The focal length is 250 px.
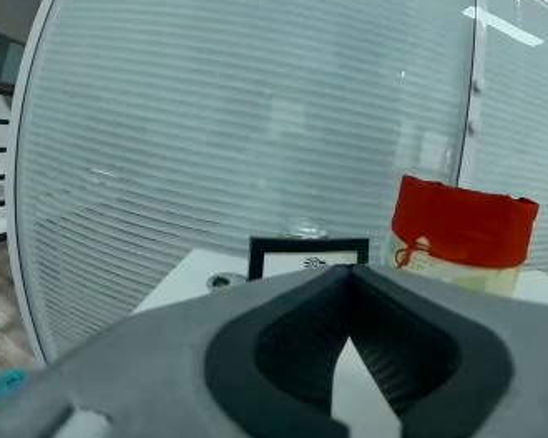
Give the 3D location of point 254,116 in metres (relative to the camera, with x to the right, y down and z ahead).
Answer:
(-0.042, -0.186, 0.451)

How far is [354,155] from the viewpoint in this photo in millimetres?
448

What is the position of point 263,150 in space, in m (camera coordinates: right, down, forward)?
(-0.024, -0.127, 0.466)

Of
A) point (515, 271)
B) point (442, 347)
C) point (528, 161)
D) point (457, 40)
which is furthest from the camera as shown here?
point (528, 161)

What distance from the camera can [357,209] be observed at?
0.476 m

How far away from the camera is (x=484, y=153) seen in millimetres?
408

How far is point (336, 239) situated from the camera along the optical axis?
31.4 centimetres

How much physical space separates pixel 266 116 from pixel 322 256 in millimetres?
282

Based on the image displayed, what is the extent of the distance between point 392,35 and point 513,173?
0.445m

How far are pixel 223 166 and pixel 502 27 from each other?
28.78 inches

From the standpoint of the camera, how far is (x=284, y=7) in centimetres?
38.3

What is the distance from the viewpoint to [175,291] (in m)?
0.370

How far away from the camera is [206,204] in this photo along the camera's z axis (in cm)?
50.8

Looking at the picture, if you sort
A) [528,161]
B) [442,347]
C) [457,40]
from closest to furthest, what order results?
[442,347]
[457,40]
[528,161]

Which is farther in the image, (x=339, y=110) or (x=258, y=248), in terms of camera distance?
(x=339, y=110)

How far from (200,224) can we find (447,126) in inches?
21.54

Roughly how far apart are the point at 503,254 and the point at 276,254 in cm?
24.5

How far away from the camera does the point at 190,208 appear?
51.5 centimetres

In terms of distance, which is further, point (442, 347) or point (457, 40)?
point (457, 40)

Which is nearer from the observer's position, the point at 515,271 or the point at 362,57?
the point at 515,271

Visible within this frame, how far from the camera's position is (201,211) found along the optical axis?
0.513m

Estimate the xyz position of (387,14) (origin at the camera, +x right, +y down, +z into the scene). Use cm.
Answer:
(20.9, -41.3, 35.6)

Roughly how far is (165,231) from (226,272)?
0.599 feet
